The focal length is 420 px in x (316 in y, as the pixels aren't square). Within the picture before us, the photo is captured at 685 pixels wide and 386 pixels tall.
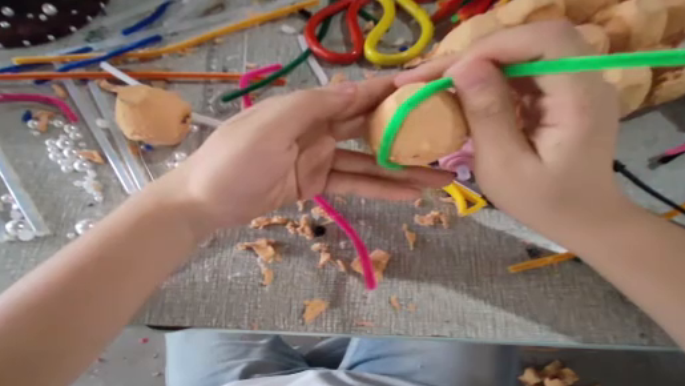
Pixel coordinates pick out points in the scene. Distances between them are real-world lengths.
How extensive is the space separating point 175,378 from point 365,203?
455 mm

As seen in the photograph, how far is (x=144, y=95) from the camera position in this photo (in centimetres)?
29.0

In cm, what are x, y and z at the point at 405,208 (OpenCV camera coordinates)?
(4.4, 1.7, 31.0)

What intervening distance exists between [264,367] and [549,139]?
481mm

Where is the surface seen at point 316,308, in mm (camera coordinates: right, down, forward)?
(-17, 99, 258)

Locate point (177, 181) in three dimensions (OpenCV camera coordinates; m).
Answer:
(-0.083, -0.006, 0.210)

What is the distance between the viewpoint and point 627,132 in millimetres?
361

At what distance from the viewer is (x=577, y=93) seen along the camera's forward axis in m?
0.184

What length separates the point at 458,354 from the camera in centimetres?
46.6

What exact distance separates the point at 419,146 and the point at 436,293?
0.135 meters

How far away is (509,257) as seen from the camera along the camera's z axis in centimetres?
29.0

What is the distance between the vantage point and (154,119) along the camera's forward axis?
0.295m

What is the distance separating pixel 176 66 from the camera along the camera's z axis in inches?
15.74

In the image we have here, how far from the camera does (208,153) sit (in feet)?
0.676

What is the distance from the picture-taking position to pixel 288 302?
0.865 feet
